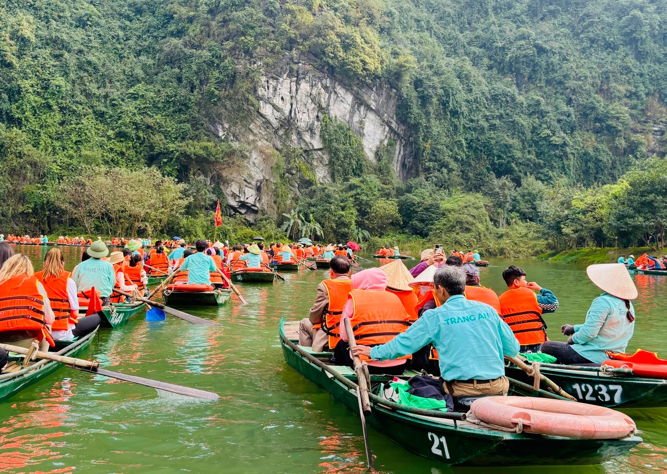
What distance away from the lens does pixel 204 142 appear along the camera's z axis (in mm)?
43733

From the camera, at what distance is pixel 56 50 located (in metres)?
46.7

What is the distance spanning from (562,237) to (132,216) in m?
29.8

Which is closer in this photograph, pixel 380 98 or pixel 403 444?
pixel 403 444

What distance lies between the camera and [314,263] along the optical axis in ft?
79.3

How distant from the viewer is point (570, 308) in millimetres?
13991

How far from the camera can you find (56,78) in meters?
44.9

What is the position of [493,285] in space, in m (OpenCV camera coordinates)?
(5.41, 1.62, 19.47)

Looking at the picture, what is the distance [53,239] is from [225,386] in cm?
3865

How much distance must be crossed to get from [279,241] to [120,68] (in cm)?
2464

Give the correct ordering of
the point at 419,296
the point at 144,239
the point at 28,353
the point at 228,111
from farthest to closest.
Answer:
the point at 228,111 → the point at 144,239 → the point at 419,296 → the point at 28,353

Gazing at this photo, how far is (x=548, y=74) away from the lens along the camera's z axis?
5987cm

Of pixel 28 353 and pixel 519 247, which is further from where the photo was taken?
pixel 519 247

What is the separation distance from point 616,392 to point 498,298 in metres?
1.56

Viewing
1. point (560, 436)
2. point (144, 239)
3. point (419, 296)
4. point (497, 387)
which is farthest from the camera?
point (144, 239)

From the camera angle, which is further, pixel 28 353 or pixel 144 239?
pixel 144 239

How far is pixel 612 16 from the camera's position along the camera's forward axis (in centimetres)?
6384

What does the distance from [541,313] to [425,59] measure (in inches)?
2107

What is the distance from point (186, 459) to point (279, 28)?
45942 mm

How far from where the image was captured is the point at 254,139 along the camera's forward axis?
44341 millimetres

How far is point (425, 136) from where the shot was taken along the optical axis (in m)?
51.8

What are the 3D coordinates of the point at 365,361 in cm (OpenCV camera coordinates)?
(29, 112, 511)

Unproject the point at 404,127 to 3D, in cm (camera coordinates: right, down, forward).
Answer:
(648, -1010, 5133)
